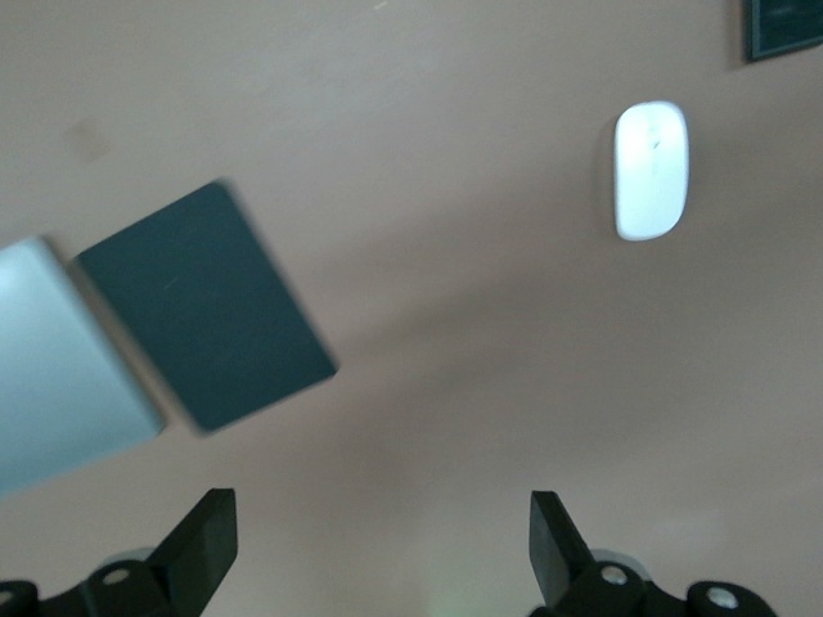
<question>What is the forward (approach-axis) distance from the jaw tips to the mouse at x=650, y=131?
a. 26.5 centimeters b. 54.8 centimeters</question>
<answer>a.</answer>
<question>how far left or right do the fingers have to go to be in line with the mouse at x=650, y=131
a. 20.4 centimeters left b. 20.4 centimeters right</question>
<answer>b.</answer>
